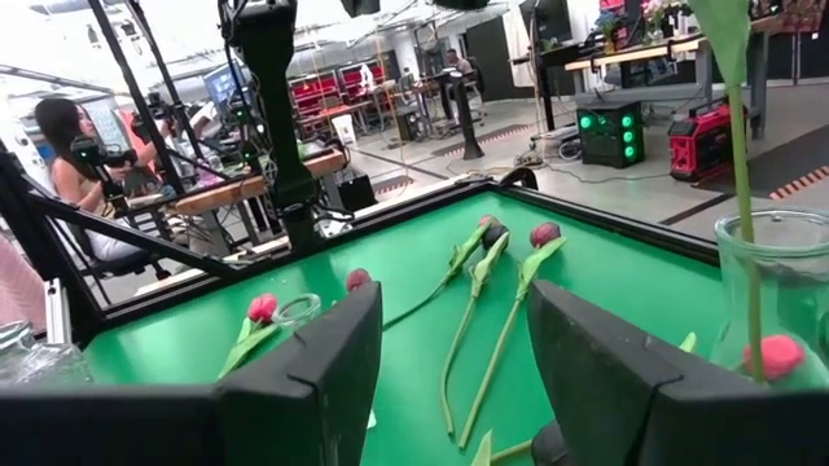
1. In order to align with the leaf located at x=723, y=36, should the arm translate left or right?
right
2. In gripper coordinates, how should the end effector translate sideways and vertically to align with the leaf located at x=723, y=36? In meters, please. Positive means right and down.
0.128, -0.071
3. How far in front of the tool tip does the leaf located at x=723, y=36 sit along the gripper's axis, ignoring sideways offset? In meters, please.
0.109
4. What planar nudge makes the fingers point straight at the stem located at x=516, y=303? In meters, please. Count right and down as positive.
0.097, 0.169
